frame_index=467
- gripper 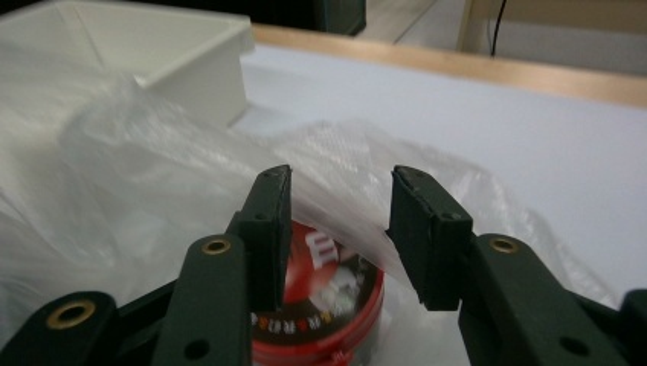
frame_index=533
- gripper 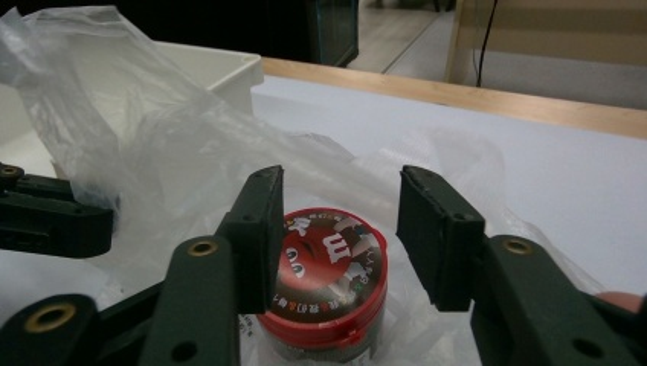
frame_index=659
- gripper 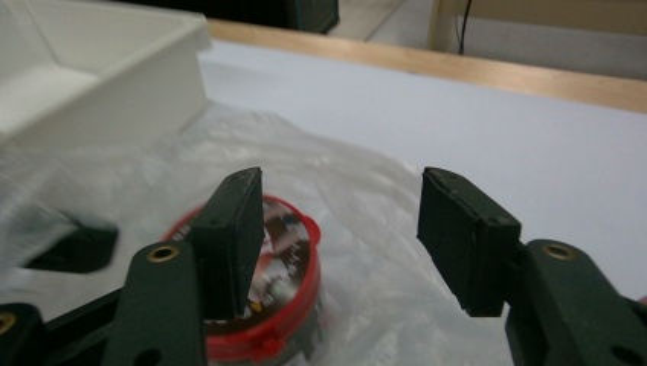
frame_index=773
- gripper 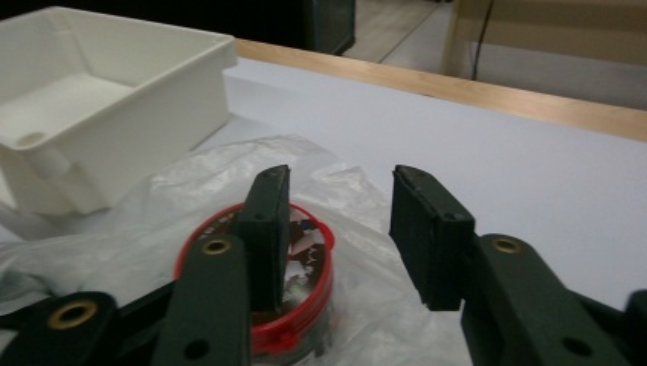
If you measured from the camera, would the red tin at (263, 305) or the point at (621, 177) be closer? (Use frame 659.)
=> The red tin at (263, 305)
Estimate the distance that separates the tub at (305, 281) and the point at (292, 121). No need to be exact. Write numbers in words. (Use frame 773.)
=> Two hundred thirty-eight millimetres
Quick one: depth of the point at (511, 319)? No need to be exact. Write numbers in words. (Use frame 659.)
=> Seventy-one millimetres
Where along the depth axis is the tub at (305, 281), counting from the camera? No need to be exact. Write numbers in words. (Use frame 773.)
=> One hundred twenty-five millimetres
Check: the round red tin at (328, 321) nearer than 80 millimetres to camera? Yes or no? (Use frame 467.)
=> No
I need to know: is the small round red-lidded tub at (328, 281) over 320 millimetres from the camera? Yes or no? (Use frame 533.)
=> No
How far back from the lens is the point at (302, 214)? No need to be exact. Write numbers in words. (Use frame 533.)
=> One hundred sixty-five millimetres
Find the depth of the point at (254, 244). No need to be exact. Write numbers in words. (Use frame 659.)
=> Eighty-seven millimetres
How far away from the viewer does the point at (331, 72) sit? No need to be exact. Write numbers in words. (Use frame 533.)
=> Five hundred seventeen millimetres
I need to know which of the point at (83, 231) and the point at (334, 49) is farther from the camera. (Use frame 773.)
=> The point at (334, 49)
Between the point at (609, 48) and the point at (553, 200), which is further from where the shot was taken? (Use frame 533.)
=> The point at (609, 48)
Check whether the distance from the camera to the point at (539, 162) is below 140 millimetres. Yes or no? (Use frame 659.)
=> No
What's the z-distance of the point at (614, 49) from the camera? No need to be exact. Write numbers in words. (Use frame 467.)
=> One thousand six hundred eighty-one millimetres
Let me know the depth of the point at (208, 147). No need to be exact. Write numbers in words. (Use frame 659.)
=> Two hundred eighty-five millimetres
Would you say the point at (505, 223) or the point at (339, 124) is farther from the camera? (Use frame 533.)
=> The point at (339, 124)
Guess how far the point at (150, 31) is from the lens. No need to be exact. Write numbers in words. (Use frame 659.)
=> Three hundred eighteen millimetres
